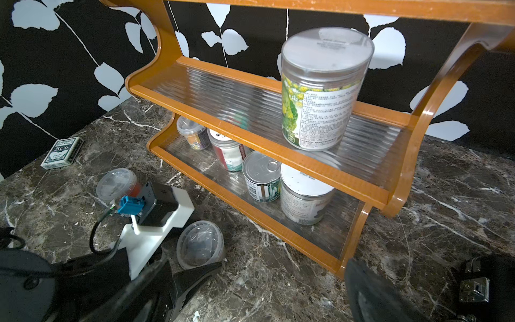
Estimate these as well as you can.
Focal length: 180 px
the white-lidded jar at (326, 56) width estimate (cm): 7.4
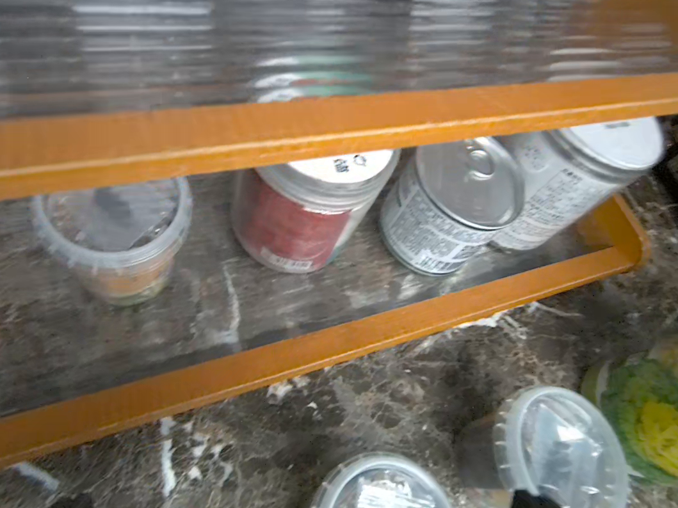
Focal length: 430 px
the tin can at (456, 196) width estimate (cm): 6.7
